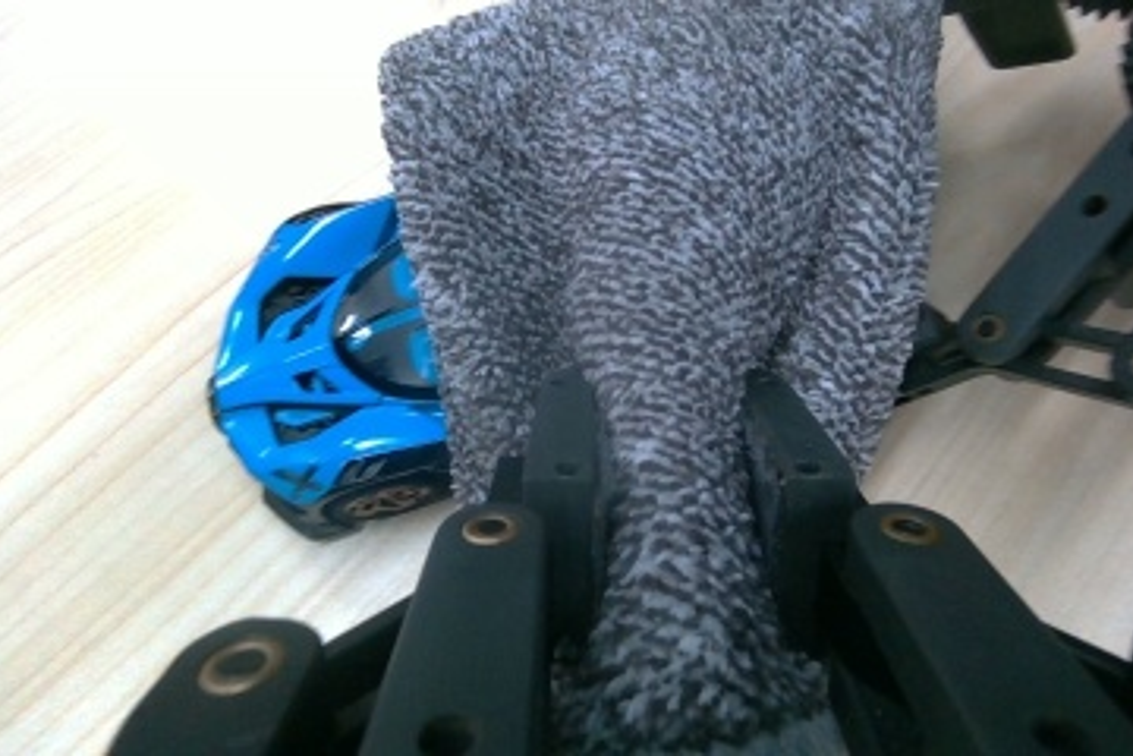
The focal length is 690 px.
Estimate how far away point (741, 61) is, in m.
0.100
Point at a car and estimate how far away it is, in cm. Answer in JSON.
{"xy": [325, 376], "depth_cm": 13.8}
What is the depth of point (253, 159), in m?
0.190
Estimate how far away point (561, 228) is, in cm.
10.2
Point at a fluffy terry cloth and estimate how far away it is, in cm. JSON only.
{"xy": [662, 152], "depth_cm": 9.7}
